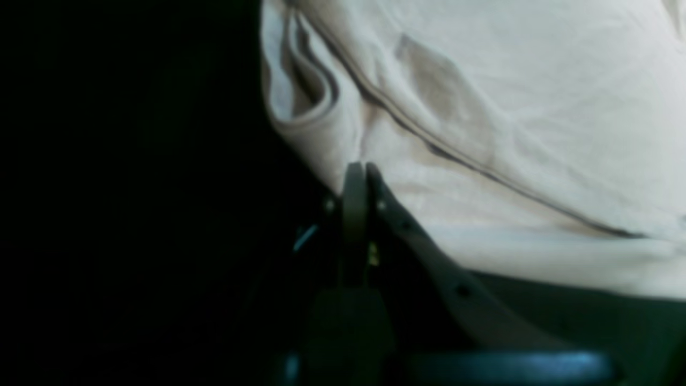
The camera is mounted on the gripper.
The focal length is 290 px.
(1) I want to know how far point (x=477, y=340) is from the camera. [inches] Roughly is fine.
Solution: approx. 2 in
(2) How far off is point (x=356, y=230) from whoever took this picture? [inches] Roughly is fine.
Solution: approx. 4 in
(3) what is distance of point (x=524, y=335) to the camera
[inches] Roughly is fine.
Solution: approx. 2 in
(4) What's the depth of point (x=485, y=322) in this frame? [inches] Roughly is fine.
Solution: approx. 2 in
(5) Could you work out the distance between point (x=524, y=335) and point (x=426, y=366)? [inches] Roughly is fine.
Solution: approx. 1 in
